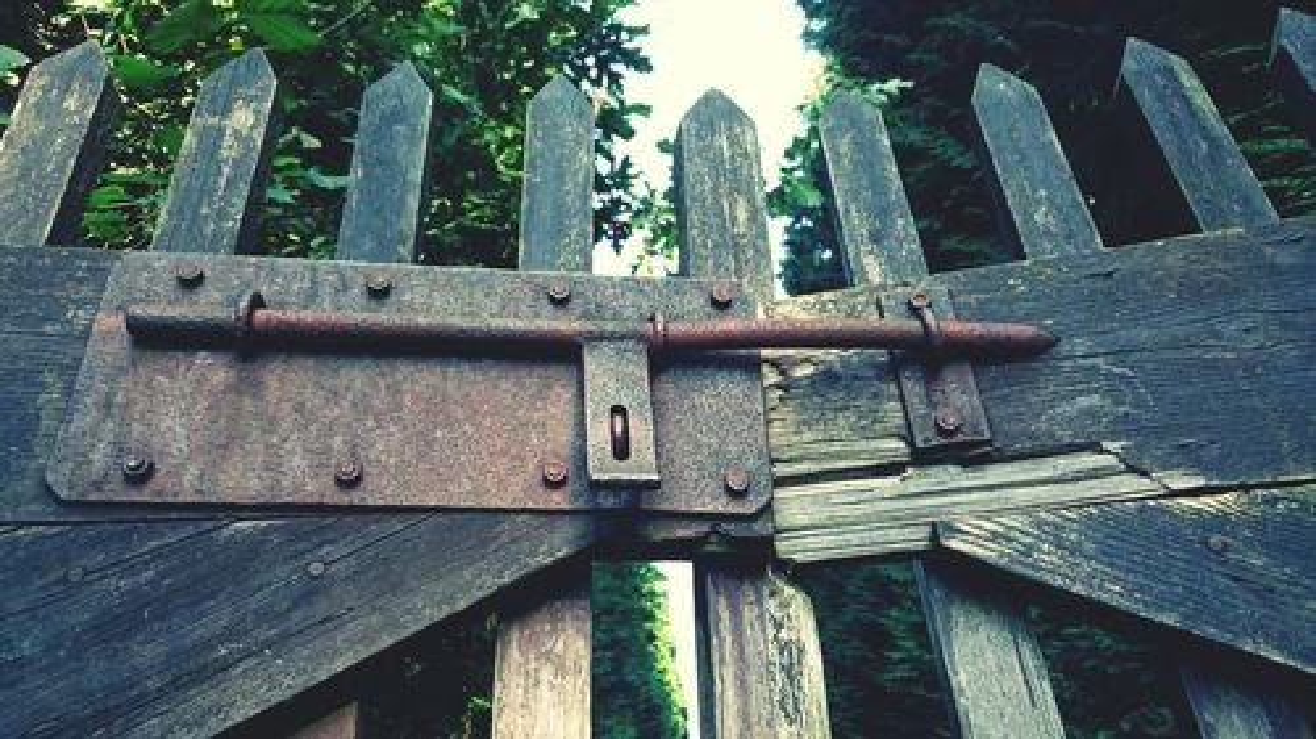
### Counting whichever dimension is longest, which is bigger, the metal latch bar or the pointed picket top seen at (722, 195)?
the metal latch bar

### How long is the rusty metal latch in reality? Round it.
around 17 inches

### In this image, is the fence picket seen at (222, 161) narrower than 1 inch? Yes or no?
no

